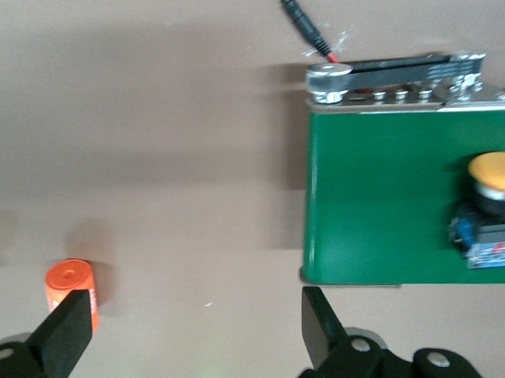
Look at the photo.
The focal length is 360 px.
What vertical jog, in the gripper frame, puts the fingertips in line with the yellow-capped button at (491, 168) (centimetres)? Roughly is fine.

up 5 cm

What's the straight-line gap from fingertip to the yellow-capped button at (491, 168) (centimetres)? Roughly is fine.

20 cm

